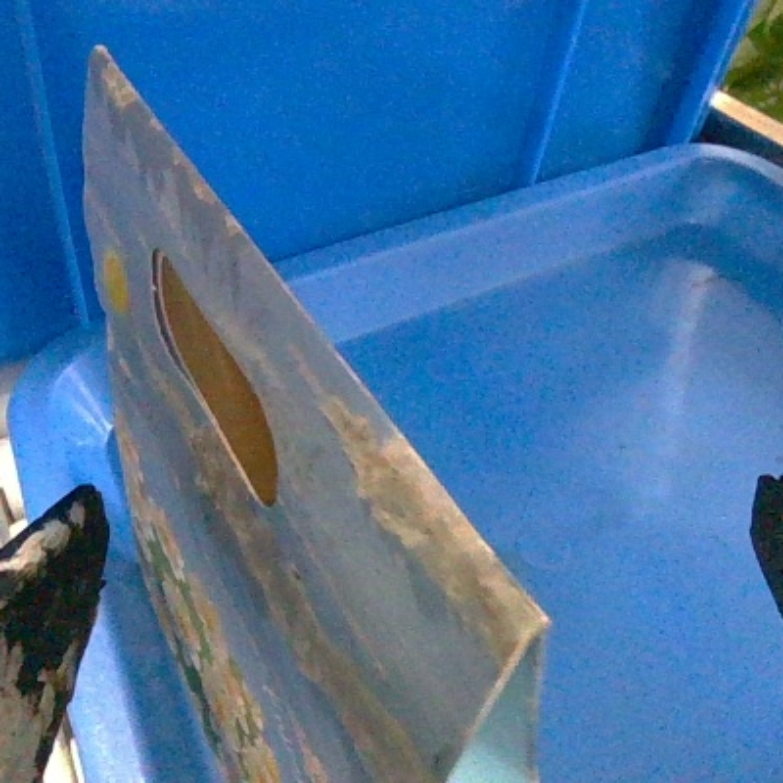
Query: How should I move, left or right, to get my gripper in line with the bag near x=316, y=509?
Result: left
